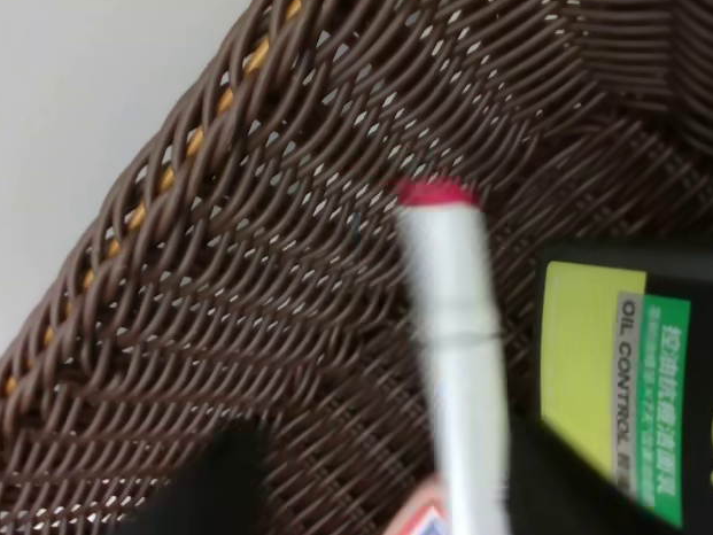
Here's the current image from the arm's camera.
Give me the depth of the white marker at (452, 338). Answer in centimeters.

About 17.7 cm

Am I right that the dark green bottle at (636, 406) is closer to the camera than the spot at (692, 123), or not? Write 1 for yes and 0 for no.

1

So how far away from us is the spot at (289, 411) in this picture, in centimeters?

About 22.5 cm

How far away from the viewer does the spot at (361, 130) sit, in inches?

About 6.2 in

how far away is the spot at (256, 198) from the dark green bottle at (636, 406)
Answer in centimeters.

About 9.1 cm

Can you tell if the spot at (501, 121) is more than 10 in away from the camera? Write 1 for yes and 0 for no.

0

